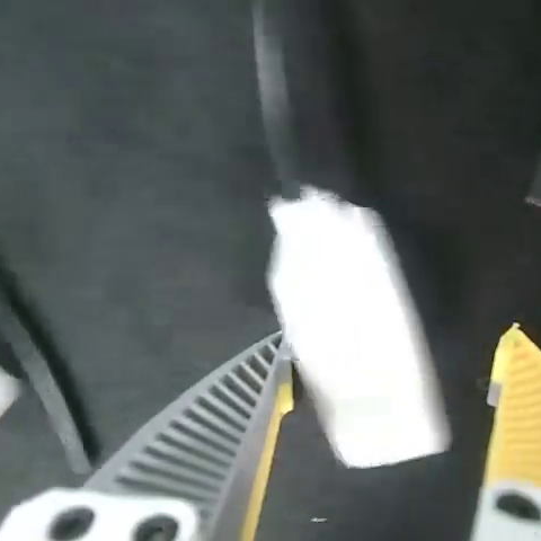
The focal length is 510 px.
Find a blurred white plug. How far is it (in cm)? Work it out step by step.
Pixel: (353, 339)
Edge pixels: (300, 188), (400, 461)
Size in the image = sqrt((400 - 300)^2 + (461 - 188)^2) = 291 px
True size: about 6.4 cm
Depth = focal length * true size / size in the image = 510 * 6.4 / 291 = 11.2 cm
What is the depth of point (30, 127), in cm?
11.0
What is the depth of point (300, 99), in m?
0.108
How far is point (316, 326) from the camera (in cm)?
10.4
